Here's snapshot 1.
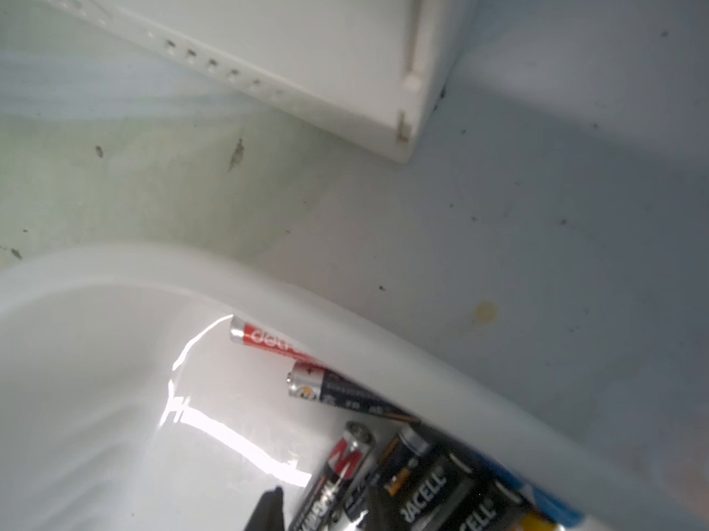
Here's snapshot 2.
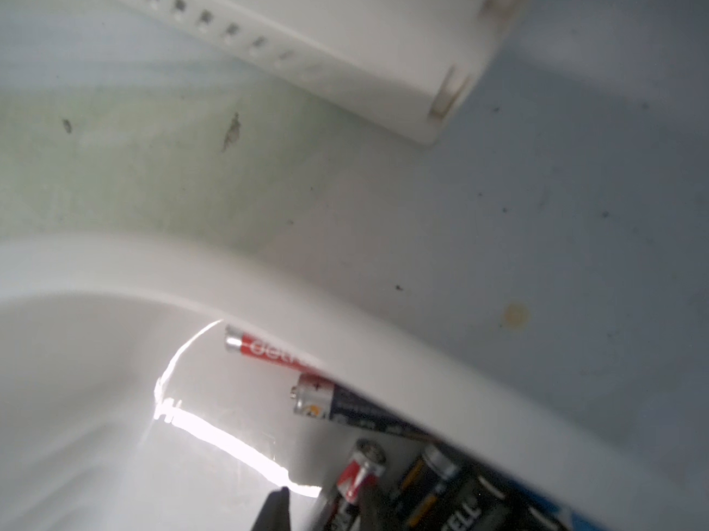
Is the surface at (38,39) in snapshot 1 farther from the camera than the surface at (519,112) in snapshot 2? yes
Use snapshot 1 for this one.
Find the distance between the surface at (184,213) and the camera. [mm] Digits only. 115
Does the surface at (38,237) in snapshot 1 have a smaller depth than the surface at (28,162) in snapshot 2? no
